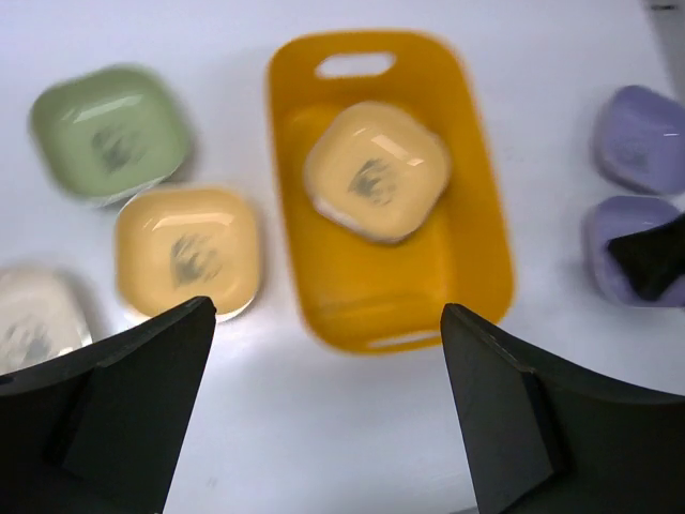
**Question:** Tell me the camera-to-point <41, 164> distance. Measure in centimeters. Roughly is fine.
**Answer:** Maybe 45 centimeters.

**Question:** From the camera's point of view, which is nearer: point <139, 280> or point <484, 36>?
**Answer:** Point <139, 280>, by the look of it.

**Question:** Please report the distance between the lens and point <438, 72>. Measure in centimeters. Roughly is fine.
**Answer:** Around 45 centimeters.

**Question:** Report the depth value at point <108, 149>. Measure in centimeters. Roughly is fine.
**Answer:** It's about 47 centimeters away.

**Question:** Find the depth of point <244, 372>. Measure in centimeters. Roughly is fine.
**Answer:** 44 centimeters from the camera.

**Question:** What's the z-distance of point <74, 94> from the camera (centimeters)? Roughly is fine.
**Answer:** It's 45 centimeters away.

